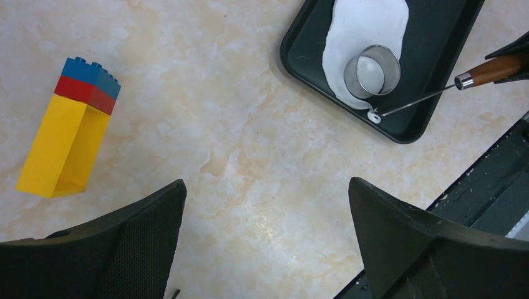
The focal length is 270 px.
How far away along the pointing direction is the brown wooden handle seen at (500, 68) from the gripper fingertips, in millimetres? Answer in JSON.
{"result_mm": 183}
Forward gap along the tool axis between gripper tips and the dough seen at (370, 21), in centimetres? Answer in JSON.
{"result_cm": 32.2}
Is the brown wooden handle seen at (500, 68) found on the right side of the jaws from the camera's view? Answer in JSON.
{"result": true}
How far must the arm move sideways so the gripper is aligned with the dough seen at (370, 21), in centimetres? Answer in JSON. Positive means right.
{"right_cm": 15.0}
